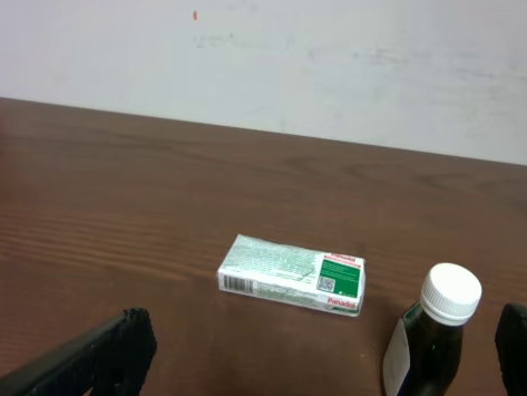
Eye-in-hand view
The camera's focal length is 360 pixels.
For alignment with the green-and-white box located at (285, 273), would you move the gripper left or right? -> left
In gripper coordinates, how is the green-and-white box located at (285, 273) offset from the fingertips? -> left 2.6 cm; down 12.1 cm; forward 17.4 cm
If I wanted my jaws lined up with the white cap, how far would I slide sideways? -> right 7.3 cm
